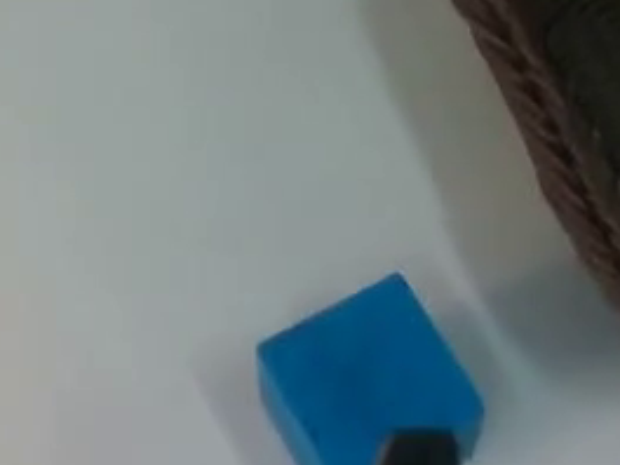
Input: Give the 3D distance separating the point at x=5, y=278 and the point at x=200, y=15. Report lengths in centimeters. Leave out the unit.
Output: 12.3
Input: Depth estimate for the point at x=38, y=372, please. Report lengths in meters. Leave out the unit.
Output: 0.472
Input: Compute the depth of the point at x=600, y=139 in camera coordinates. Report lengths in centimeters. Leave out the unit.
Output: 49.1
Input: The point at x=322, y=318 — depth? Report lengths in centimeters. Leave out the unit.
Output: 42.4
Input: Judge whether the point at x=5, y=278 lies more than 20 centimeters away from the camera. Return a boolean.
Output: True
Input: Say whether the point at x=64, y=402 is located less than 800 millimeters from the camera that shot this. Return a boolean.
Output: True
